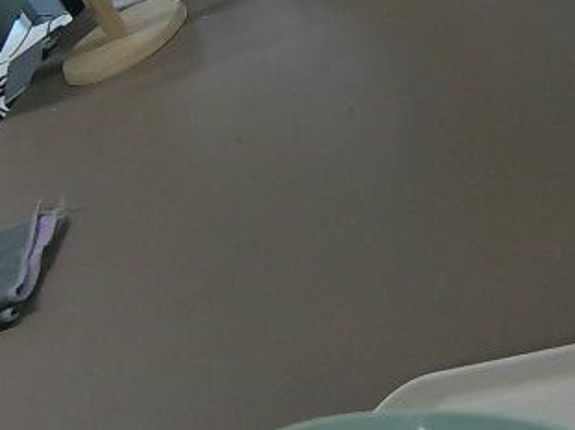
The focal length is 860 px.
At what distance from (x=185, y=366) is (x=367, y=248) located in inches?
4.60

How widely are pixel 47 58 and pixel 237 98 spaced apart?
0.42 meters

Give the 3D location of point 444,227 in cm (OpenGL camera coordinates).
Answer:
(8.4, -0.7, -45.9)

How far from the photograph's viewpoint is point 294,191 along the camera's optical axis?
55.6 centimetres

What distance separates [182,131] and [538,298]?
383mm

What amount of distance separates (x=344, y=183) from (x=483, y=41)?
148 mm

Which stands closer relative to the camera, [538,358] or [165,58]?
[538,358]

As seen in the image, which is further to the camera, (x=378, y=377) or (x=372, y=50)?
(x=372, y=50)

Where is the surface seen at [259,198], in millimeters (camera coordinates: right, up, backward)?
(-18, 11, -569)

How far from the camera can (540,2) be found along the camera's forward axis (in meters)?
0.58

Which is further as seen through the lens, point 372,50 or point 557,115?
point 372,50

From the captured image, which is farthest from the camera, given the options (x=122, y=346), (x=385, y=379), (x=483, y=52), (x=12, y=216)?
(x=12, y=216)

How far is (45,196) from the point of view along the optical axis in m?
0.73

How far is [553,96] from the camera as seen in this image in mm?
493

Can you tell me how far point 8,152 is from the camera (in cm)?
84.7

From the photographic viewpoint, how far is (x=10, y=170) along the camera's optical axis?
81.2 centimetres

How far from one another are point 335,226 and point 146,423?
14.8 cm

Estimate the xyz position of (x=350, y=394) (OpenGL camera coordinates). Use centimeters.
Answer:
(3.0, -8.3, -40.8)

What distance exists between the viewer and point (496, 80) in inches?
21.07

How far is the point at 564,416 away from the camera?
33.8 centimetres

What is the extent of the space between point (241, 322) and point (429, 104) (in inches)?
7.41

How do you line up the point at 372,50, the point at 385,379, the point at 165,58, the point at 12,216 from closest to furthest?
the point at 385,379 → the point at 372,50 → the point at 12,216 → the point at 165,58

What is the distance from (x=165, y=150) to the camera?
689 mm
